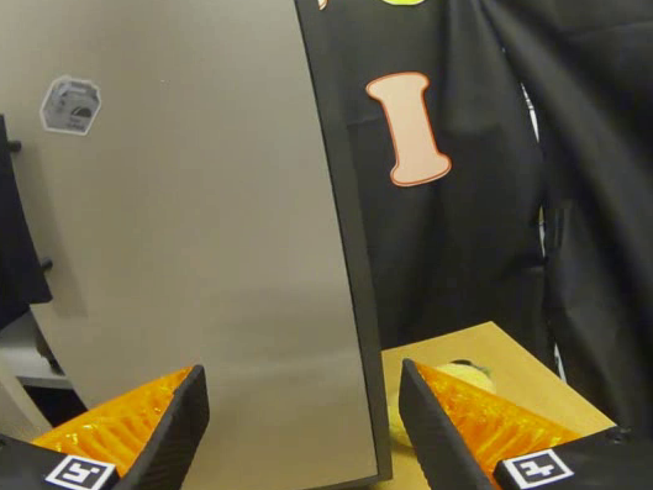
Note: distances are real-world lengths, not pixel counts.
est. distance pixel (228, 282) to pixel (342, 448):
238 mm
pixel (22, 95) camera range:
193 mm
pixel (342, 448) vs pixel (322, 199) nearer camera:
Pixel (322, 199)
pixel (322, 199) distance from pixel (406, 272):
745 mm
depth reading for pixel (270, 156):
251 mm
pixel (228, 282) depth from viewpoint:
270 mm
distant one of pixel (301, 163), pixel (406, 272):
Pixel (406, 272)
